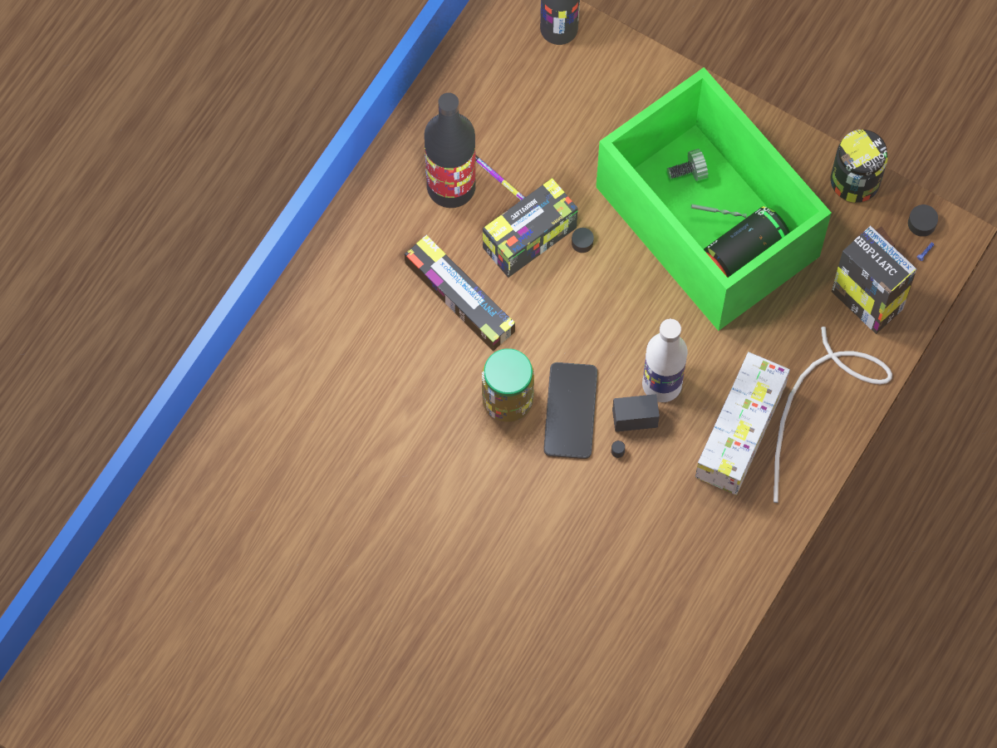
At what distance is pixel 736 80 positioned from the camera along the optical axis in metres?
5.534

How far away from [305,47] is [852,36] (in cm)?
99.5

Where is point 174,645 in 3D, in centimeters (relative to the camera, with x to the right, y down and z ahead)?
(-47.4, 39.6, 446.5)

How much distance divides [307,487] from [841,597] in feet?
3.622

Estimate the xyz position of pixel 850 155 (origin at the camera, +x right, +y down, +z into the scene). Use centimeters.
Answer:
(53.1, -33.0, 461.3)

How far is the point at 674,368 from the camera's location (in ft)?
14.651

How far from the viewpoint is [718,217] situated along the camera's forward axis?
4.697 metres

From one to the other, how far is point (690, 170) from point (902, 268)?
1.291 ft

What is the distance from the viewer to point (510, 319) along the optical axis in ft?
15.089

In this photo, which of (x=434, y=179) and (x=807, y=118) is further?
(x=807, y=118)

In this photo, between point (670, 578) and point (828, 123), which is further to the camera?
point (828, 123)

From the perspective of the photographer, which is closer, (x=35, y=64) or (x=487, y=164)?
(x=487, y=164)

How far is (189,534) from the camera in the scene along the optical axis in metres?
4.523

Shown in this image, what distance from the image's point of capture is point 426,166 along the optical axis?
462.0 centimetres

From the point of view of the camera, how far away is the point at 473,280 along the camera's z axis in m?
4.664

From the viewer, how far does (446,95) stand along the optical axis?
4.439 metres

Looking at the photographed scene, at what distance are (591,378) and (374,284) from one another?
1.197 ft
